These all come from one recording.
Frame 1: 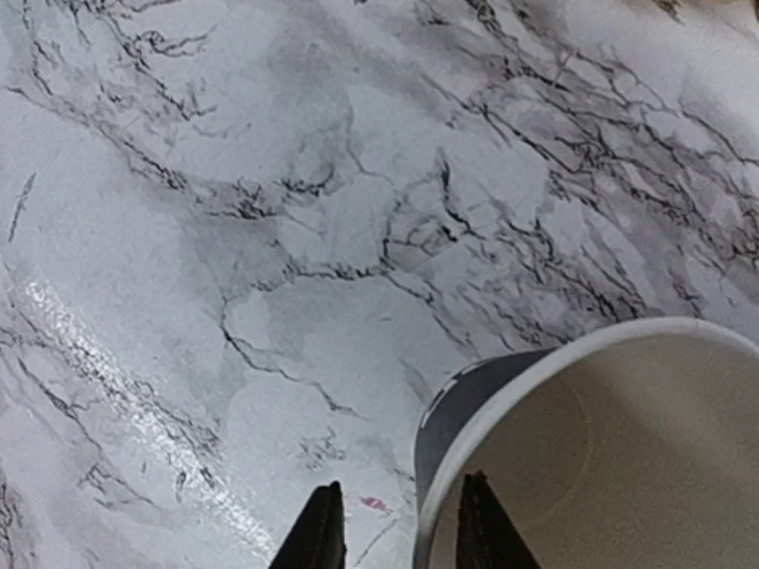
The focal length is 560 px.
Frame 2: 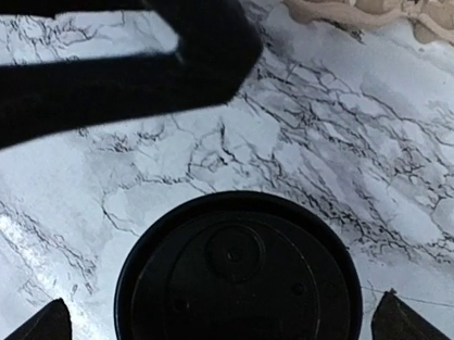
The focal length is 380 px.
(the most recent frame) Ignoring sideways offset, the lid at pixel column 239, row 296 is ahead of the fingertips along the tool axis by 1.7 centimetres.
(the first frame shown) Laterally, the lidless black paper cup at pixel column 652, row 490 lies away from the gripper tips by 6.7 centimetres to the right.
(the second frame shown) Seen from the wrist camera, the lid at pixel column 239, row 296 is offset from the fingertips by 0.5 centimetres to the right.
